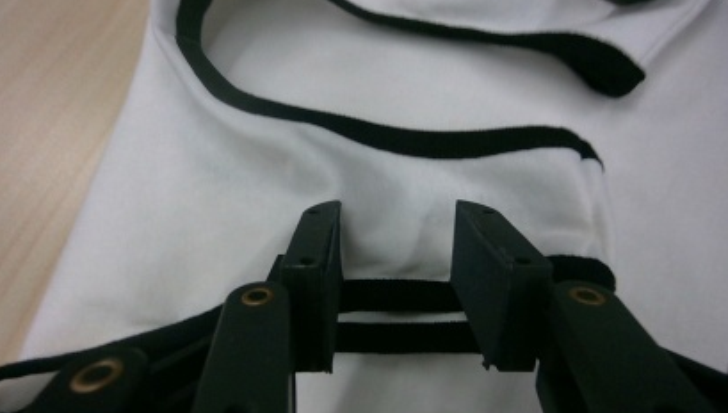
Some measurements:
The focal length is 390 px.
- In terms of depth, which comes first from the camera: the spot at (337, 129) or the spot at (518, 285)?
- The spot at (518, 285)
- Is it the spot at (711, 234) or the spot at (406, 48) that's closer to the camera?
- The spot at (711, 234)
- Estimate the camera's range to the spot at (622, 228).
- 3.8 in
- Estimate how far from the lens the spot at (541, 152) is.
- 3.9 in
